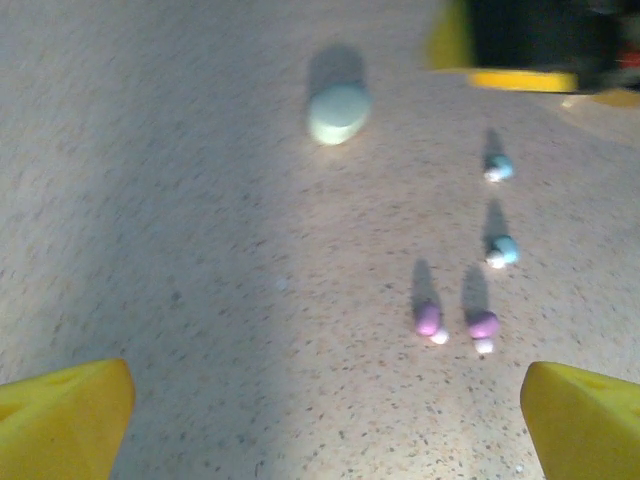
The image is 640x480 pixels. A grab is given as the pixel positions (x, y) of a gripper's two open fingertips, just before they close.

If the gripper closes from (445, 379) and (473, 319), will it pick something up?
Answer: No

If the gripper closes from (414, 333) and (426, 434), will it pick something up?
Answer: No

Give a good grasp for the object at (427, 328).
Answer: [[413, 349], [440, 302]]

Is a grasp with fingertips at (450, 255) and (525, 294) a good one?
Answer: No

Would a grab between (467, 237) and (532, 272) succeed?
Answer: Yes

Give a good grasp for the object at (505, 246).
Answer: [[476, 241], [523, 268]]

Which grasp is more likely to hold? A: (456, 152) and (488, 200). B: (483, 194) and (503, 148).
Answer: B

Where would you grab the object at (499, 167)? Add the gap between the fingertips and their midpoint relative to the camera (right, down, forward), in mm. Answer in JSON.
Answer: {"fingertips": [[475, 166], [515, 173]], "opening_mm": 38, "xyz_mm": [151, -60, 333]}

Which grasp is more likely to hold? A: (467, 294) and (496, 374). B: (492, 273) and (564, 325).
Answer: A

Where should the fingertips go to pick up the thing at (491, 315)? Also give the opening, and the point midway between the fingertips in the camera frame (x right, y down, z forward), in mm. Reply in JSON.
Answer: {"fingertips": [[451, 319], [504, 346]], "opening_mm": 39, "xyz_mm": [104, 61, 254]}

